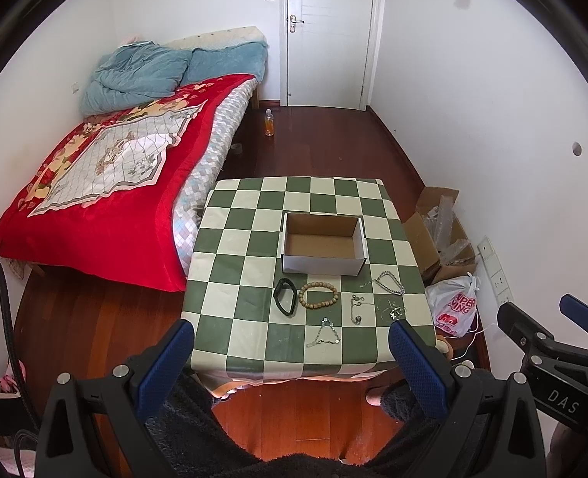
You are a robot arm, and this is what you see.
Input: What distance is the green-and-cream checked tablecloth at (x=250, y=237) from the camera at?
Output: Approx. 59.8 centimetres
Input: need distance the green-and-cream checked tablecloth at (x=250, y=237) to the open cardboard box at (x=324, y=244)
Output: Approx. 18.8 centimetres
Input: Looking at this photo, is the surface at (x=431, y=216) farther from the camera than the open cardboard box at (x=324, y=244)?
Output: Yes
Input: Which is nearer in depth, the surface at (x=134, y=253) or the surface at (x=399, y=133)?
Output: The surface at (x=134, y=253)
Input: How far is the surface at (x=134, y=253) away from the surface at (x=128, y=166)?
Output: Approx. 39.5 centimetres
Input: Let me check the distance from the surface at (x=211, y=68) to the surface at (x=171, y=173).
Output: Approx. 159.5 centimetres
